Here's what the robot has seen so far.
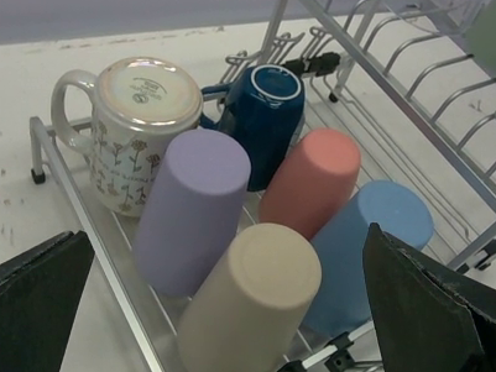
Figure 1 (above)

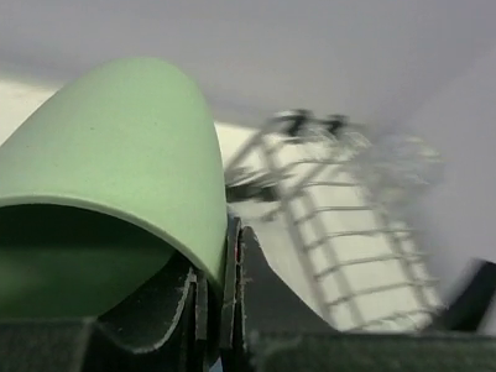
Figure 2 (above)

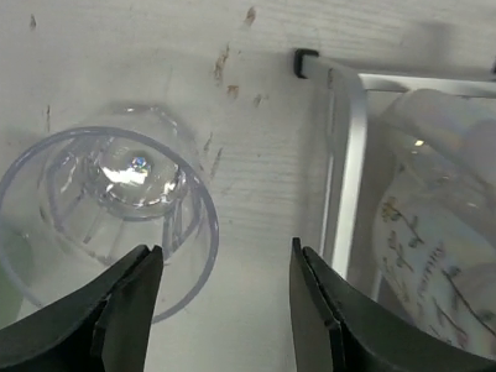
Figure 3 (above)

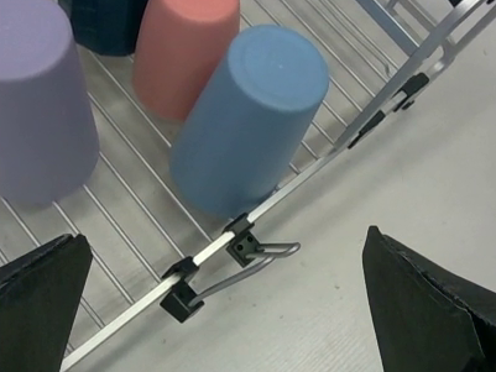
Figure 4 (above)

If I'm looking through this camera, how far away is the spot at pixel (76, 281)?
0.139 m
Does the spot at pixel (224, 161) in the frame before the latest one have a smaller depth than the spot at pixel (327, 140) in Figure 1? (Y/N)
Y
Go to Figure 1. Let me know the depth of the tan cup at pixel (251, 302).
0.280 m
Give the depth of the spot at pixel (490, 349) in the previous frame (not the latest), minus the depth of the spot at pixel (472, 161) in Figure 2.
-0.803 m
